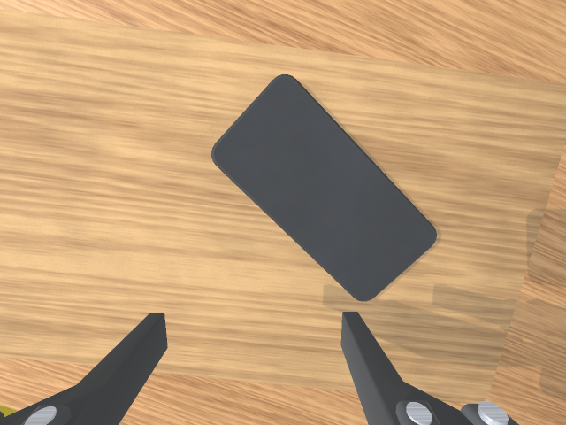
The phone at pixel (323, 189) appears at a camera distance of 14.8 cm.
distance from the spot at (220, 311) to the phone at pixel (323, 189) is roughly 10.9 cm
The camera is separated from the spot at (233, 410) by 18.4 cm.
